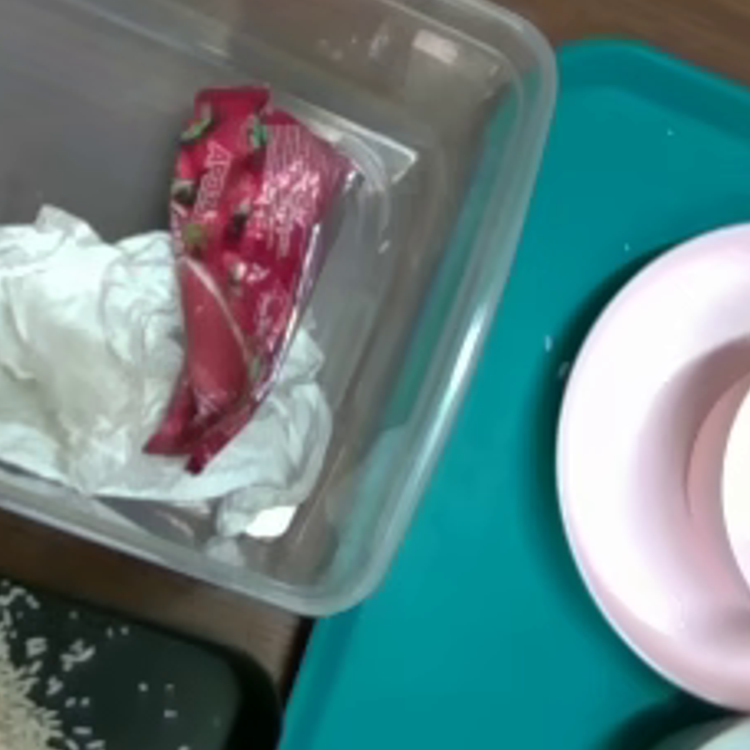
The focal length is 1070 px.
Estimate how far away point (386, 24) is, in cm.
33.7
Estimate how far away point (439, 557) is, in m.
0.40
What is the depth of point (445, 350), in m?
0.32
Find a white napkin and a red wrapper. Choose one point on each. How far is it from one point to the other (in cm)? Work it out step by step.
White napkin: pixel (37, 350), depth ~ 33.9 cm
Red wrapper: pixel (231, 268), depth ~ 35.1 cm
Gap in the image plane ~ 6.6 cm
Depth gap = 35.1 - 33.9 = 1.2 cm
Total distance = sqrt(gap in the image plane**2 + depth gap**2) = sqrt(6.6**2 + 1.2**2) = 6.7 cm
